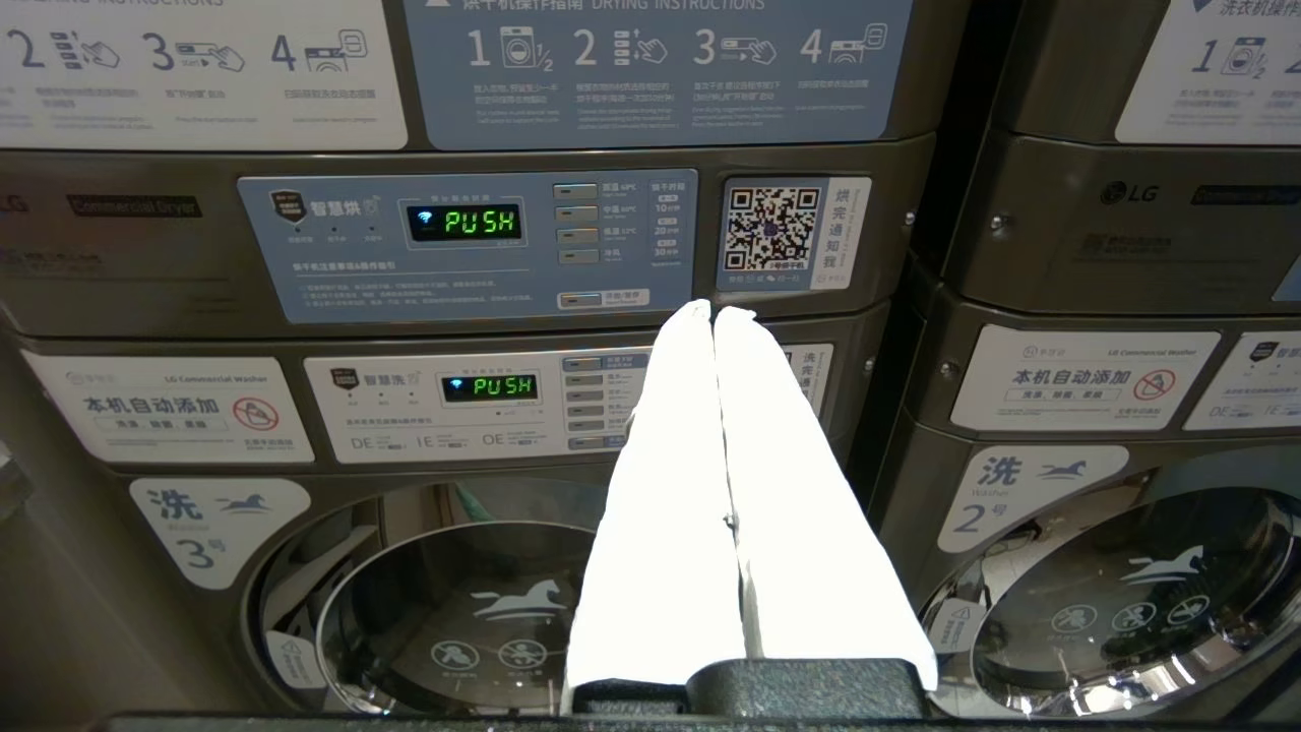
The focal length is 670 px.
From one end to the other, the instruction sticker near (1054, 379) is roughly 192 millimeters.
